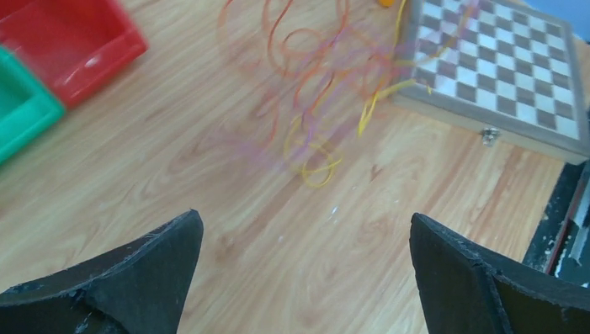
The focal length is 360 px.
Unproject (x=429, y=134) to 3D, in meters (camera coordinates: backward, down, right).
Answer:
(-0.485, -0.044, 0.182)

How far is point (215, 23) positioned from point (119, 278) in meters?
0.491

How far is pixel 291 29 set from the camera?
534 millimetres

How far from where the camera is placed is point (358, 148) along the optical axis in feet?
1.494

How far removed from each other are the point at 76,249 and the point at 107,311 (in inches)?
12.66

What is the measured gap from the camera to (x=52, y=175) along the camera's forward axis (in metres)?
0.379

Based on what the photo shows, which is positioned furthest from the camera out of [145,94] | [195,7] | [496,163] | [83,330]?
[195,7]

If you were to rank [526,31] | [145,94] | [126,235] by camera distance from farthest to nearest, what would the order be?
[526,31], [145,94], [126,235]

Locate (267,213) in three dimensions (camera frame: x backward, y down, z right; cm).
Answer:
(-39.7, 5.1, -3.0)

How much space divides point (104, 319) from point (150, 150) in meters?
0.356

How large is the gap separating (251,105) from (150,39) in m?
0.162

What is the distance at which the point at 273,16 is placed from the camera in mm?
541

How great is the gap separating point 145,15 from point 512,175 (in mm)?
540

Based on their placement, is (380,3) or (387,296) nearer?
(387,296)

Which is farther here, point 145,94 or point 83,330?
point 145,94

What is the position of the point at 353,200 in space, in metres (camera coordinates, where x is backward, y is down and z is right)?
(-0.421, 0.039, 0.068)

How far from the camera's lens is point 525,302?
6.9cm

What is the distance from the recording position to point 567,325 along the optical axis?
0.058 metres

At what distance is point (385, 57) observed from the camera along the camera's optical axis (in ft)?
1.772

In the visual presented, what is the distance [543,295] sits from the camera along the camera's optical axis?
6.9 centimetres

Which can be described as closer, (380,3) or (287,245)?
(287,245)

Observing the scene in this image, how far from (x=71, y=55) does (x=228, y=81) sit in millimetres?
188

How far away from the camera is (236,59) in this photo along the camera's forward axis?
490mm
